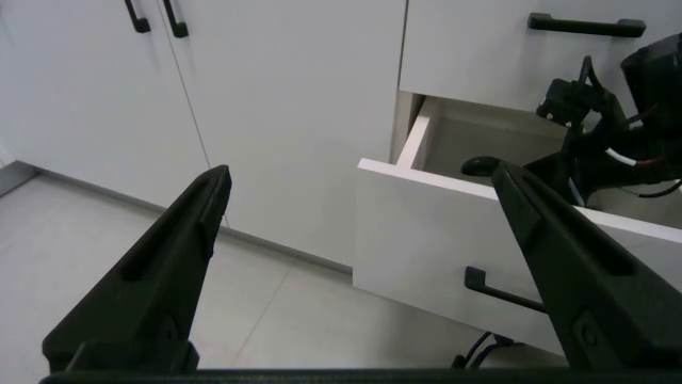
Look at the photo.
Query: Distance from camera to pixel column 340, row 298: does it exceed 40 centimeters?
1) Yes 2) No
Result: 1)
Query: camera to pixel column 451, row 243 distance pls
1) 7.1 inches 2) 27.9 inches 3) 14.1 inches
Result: 3)
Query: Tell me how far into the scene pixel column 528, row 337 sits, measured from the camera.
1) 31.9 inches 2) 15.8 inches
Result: 2)
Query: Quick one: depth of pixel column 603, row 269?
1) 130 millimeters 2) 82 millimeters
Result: 2)
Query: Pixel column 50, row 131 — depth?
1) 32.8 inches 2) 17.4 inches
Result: 1)
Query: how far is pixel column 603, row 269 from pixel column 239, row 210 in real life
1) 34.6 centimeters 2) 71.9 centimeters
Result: 2)
